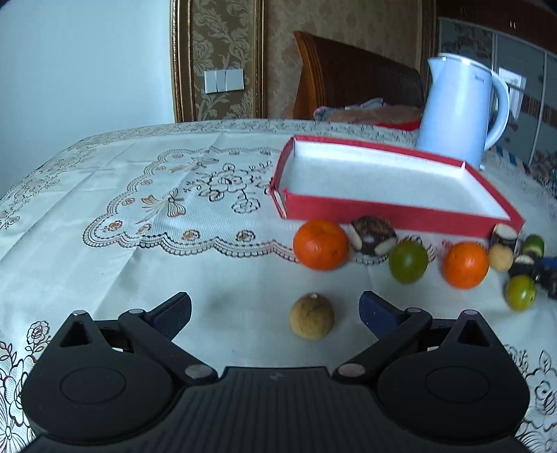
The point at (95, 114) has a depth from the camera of 27.8 in.
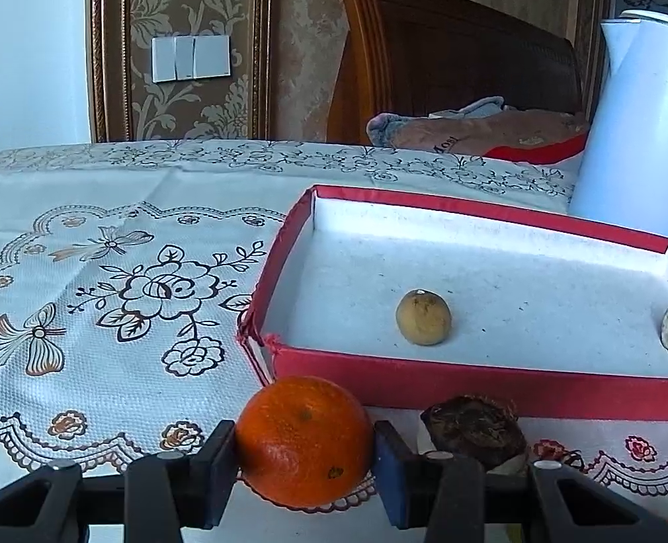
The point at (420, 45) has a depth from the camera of 51.2 in.
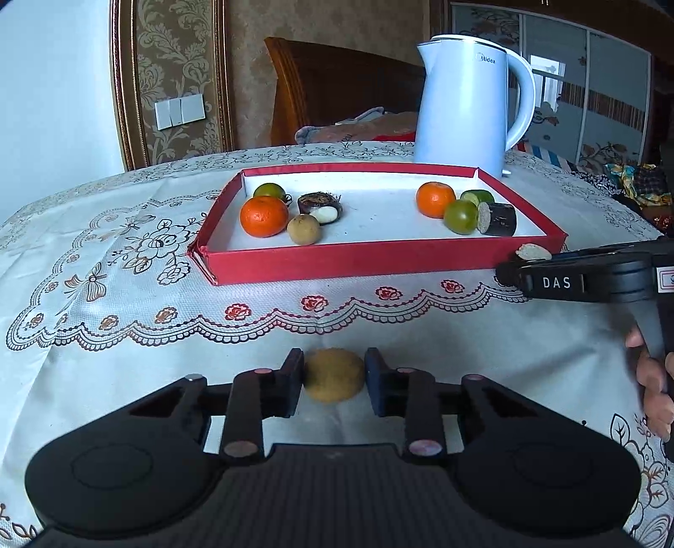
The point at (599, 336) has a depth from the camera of 7.0 in.
